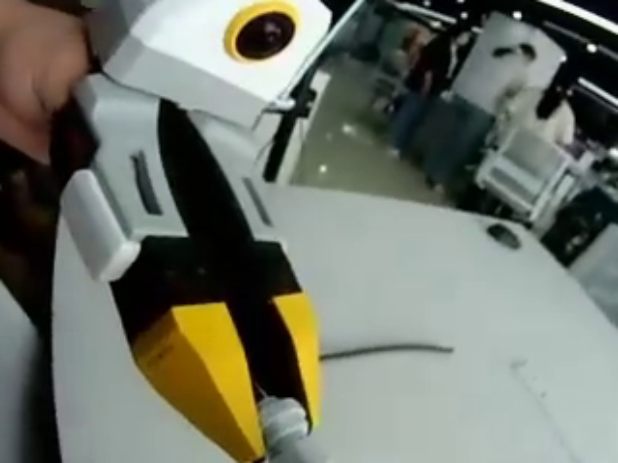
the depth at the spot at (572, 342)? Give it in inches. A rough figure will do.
27 inches
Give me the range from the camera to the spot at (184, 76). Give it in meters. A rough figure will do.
0.12 meters
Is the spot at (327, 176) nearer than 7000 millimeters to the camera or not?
yes
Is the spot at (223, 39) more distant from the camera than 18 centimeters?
no
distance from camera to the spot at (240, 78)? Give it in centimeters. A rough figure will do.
13 centimeters
